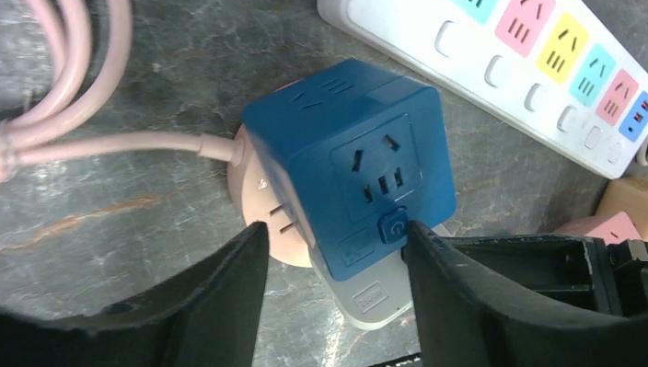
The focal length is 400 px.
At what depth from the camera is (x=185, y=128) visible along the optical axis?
19.0 centimetres

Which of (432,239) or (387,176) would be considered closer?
(432,239)

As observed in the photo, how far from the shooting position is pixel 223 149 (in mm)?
188

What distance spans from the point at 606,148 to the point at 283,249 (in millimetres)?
262

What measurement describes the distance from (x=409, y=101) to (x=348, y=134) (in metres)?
0.024

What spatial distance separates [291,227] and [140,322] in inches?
5.57

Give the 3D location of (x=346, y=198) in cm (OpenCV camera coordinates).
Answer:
(0.8, 0.5, 13.6)

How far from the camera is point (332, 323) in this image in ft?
0.964

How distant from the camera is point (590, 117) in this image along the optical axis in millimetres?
269

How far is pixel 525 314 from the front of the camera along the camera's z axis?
2.58 inches

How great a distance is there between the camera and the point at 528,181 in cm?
32.2

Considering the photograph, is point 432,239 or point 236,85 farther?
point 236,85

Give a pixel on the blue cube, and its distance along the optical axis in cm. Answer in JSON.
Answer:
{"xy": [359, 169], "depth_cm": 13.3}

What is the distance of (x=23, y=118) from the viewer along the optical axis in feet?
0.514

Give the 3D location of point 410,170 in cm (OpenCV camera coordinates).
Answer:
(3.1, -0.5, 14.3)

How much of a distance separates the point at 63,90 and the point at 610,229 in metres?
0.381

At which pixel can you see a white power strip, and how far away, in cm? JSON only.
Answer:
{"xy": [515, 40], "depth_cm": 21.2}

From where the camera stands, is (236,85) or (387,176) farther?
(236,85)

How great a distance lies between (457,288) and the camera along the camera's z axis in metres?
0.085
